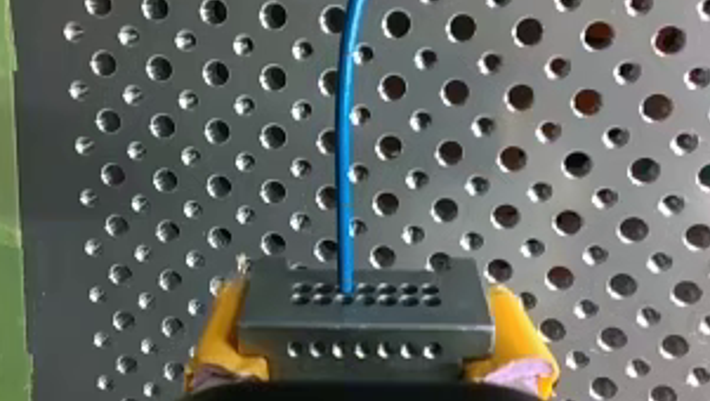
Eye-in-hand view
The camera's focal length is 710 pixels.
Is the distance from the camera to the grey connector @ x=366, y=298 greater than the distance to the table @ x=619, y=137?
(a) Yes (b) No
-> (b)
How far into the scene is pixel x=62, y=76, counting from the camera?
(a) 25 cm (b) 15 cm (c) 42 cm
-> (a)
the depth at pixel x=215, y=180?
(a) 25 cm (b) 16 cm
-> (a)
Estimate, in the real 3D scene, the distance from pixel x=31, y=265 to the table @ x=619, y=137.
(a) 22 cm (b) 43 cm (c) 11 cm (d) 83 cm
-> (a)
